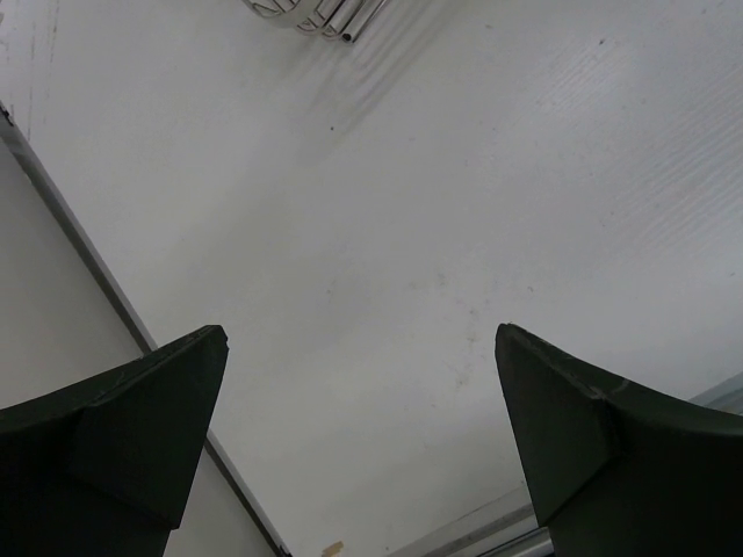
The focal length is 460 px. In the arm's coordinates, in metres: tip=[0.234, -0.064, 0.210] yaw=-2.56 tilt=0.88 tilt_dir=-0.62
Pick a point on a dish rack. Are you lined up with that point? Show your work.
Dish rack: at (337, 20)
Where the gripper would land if lowered straight down: (475, 285)
Offset right in the picture: about -0.107 m
Offset up in the picture: about 0.203 m
Picture right, in the arm's axes = (cos(yaw), sin(yaw)) = (cos(-2.56), sin(-2.56)) = (-0.836, -0.549)
Picture up, in the arm's axes = (-sin(yaw), cos(yaw)) = (0.549, -0.836)
Move = offset right * picture right + offset up * picture up = -0.107 * (-0.836, -0.549) + 0.203 * (0.549, -0.836) = (0.201, -0.111) m
New position = tip + move = (0.234, -0.064) + (0.201, -0.111) = (0.435, -0.175) m
Length of the move = sqrt(0.201^2 + (-0.111)^2) = 0.230 m
Lined up (within 0.02 m)? 0.230 >= 0.02, so no
